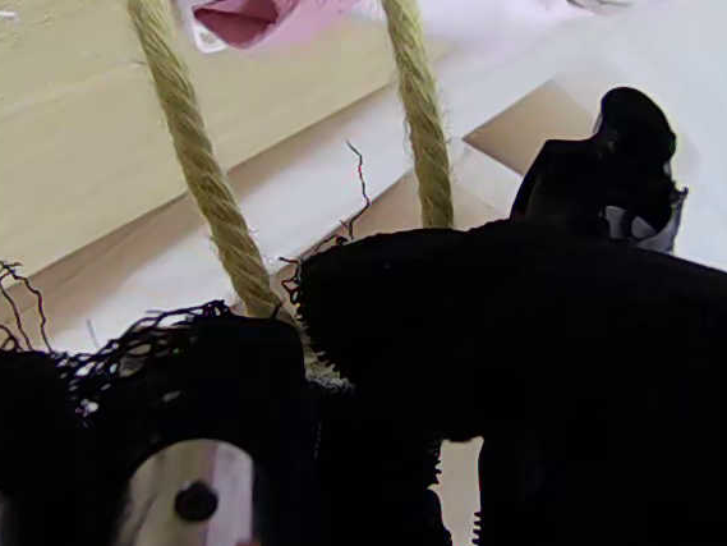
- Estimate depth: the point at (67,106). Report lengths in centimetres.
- around 27.9cm
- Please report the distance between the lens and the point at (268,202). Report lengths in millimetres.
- around 461mm
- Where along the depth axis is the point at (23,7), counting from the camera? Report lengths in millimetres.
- around 213mm
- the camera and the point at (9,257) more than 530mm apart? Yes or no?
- no
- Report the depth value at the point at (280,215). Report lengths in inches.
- around 18.2in
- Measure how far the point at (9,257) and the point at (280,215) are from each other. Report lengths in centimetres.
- around 16.5cm
